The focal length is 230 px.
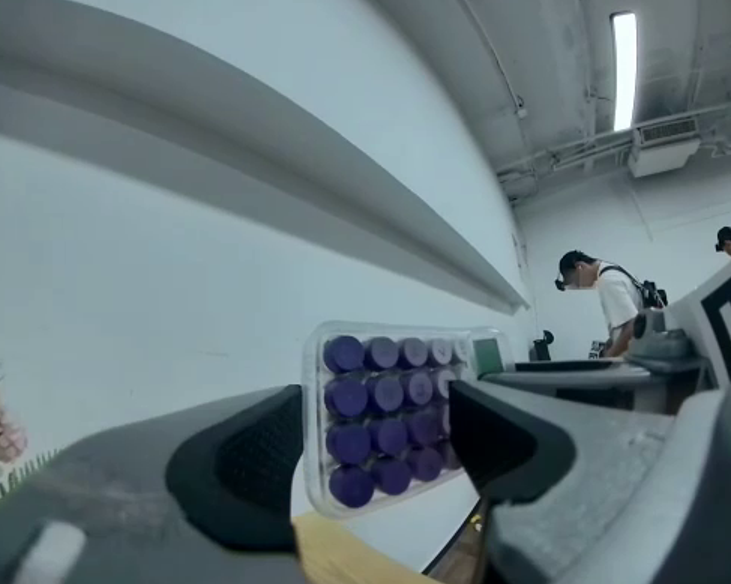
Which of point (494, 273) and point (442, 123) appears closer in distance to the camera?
point (442, 123)

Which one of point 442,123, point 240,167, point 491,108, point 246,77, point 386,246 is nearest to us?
point 246,77

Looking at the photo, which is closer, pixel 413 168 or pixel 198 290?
pixel 198 290

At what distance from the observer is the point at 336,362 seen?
3.43 inches

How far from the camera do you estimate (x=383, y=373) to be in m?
0.095

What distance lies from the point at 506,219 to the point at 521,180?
104.9 cm

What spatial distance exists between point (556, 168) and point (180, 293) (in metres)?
3.421

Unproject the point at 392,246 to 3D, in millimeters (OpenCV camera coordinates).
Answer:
(89, -148, 730)

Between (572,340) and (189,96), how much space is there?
3643mm

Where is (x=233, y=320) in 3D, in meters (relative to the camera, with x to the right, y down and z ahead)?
(-0.222, 0.051, 0.353)

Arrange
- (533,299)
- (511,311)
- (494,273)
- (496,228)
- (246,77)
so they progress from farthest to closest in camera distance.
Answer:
1. (533,299)
2. (511,311)
3. (496,228)
4. (494,273)
5. (246,77)

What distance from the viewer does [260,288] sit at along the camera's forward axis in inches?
15.61

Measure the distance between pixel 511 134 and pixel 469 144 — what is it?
100.8 centimetres

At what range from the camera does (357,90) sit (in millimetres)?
435

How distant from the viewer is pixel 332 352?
0.088 metres

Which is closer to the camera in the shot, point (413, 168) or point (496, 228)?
point (413, 168)

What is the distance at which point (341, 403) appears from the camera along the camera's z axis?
8.0 cm

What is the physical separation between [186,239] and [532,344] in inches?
125.75

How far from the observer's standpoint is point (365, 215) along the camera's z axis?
64.3 centimetres

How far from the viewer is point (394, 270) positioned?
71.6cm

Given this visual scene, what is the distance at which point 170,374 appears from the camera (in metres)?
0.267

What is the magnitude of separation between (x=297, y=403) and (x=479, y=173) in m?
1.812

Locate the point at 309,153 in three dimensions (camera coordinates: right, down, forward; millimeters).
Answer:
(-119, -289, 417)
